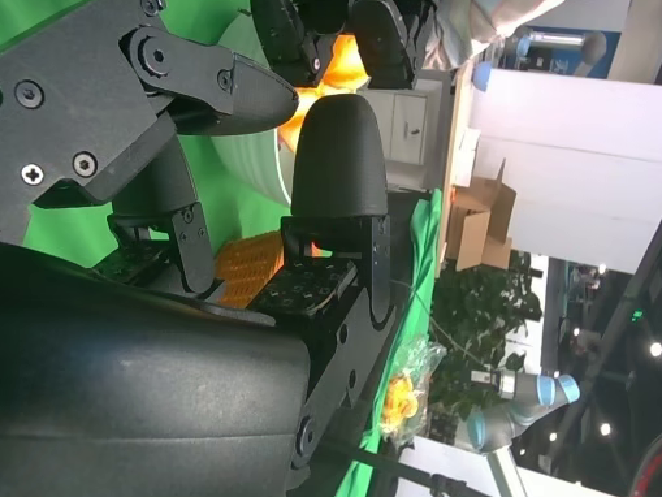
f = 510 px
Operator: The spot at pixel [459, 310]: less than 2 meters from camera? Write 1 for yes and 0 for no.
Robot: 0
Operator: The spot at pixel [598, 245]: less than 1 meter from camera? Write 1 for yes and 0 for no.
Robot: 0
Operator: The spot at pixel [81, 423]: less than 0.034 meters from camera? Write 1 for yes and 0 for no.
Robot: 0
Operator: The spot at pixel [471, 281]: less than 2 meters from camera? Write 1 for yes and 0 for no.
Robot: 0
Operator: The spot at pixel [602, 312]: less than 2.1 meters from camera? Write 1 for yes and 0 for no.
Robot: 0
